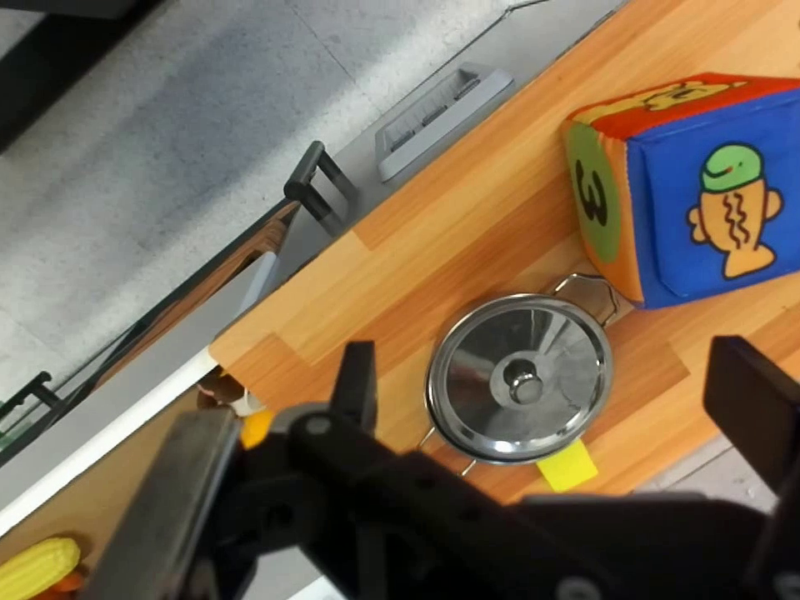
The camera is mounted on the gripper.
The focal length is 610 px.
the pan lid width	0.10 meters.
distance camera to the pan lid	0.34 meters.
